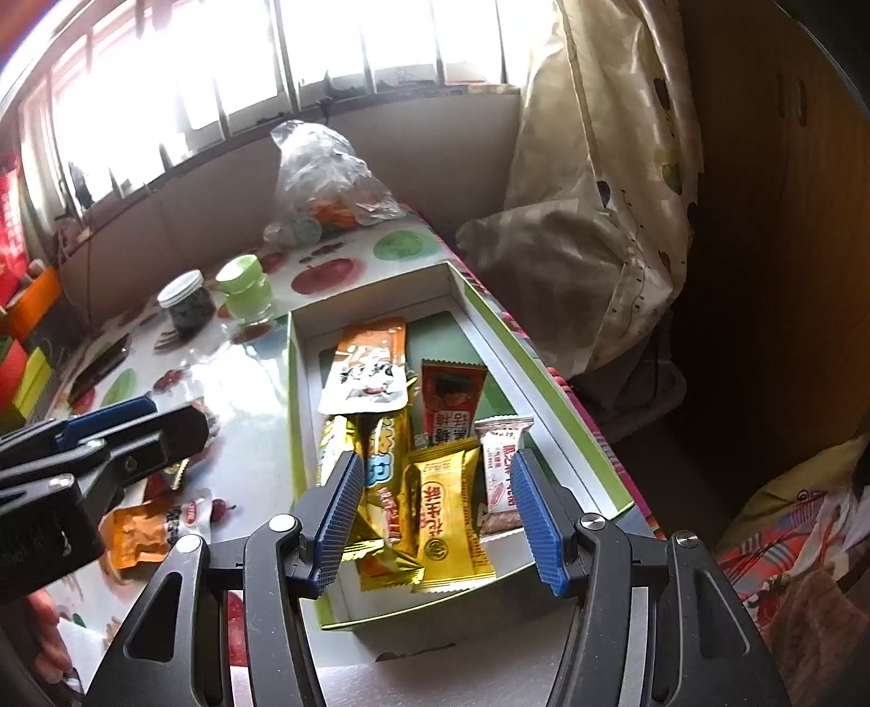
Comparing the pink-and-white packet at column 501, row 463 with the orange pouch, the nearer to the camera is the pink-and-white packet.
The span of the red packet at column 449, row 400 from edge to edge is 31 mm.
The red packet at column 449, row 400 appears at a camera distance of 188 mm.
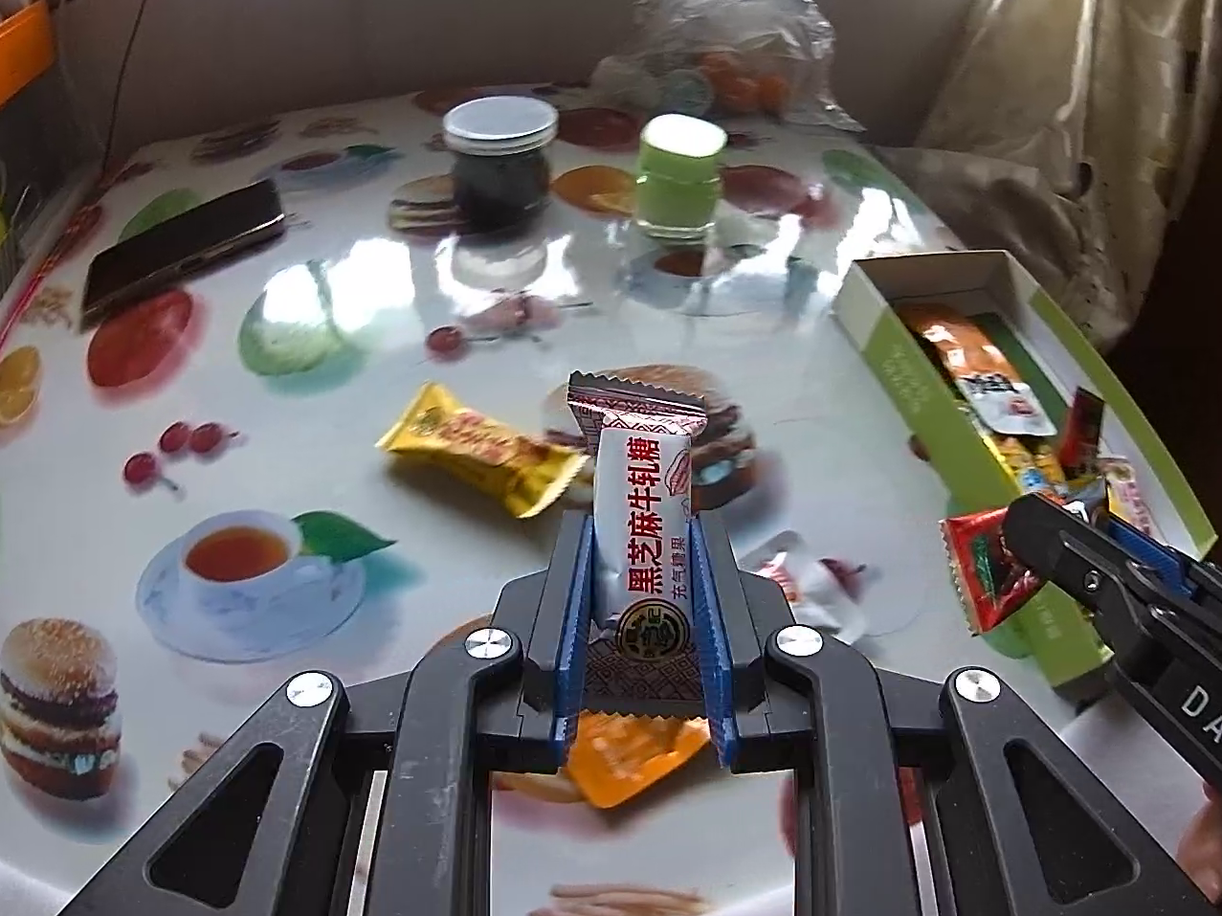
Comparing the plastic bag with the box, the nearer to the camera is the box.
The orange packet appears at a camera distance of 166 mm.
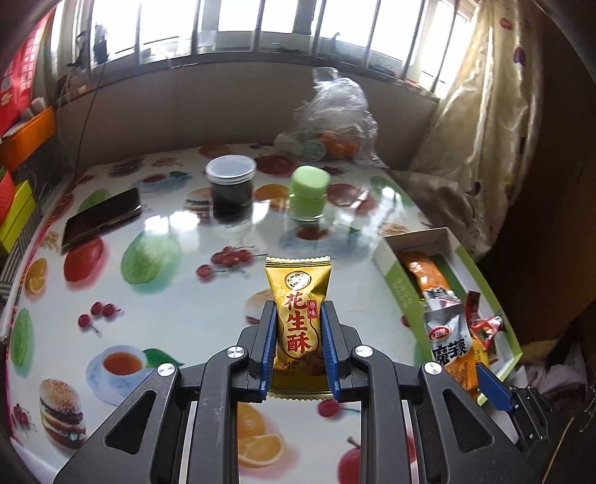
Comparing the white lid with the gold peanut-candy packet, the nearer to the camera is the gold peanut-candy packet.
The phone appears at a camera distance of 259 mm.
